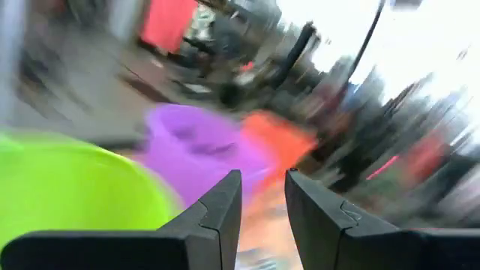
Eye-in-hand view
Give the straight-line distance between the green bucket at x=76, y=187 and the tool tip.
1: 7.2 inches
2: 15.3 inches
1: 7.2 inches

The purple bucket at x=199, y=147: left or right of the hand?
1: right
2: left
2: left

camera to the purple bucket at x=199, y=147 distance pls
1: 5.7 inches
2: 11.5 inches
3: 8.1 inches
4: 16.3 inches
4: 16.3 inches

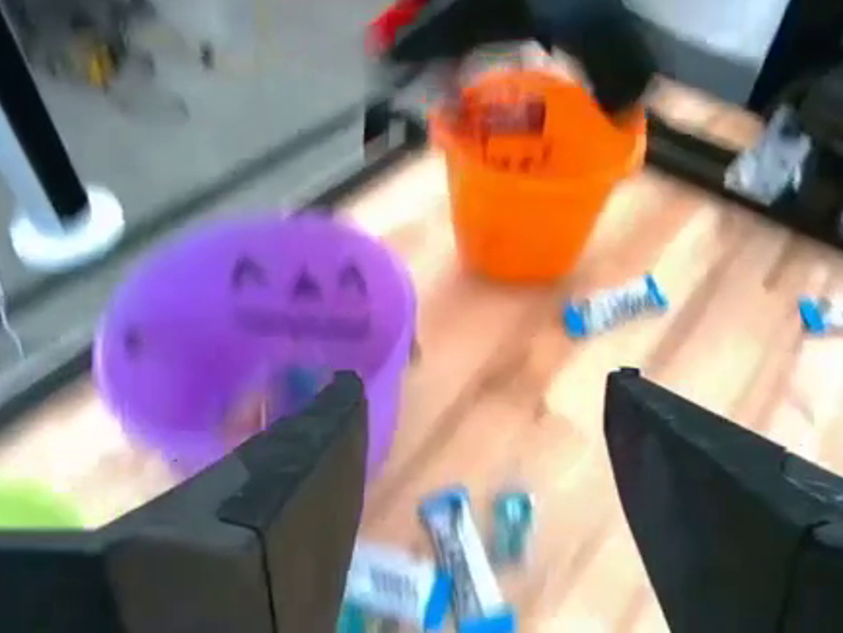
Give the straight-line distance between the purple bucket at x=263, y=295 and the tool tip.
1: 6.9 inches
2: 14.3 inches
2: 14.3 inches

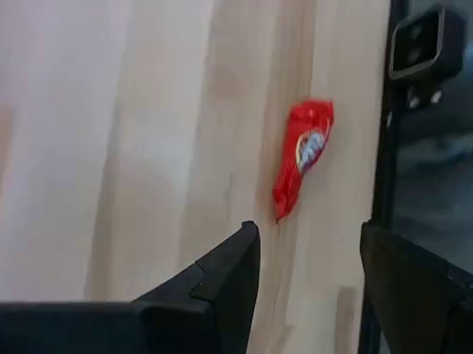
Give the straight-line distance between the red candy at x=311, y=119 and the tool tip.
1: 0.9 inches
2: 2.7 inches
3: 4.8 inches
4: 1.5 inches
3: 4.8 inches

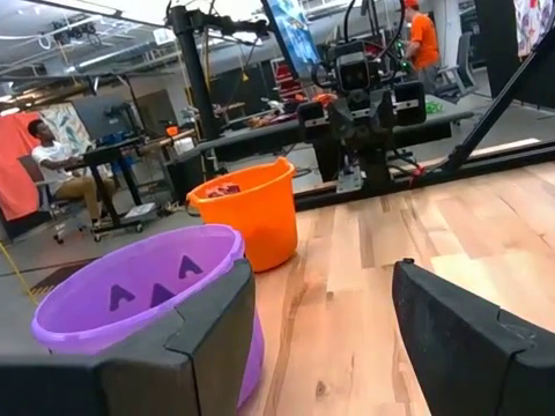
Give the straight-line distance between the purple bucket at x=132, y=284 and the tool tip.
1: 22.8 inches
2: 39.2 inches
3: 13.2 inches
3: 13.2 inches

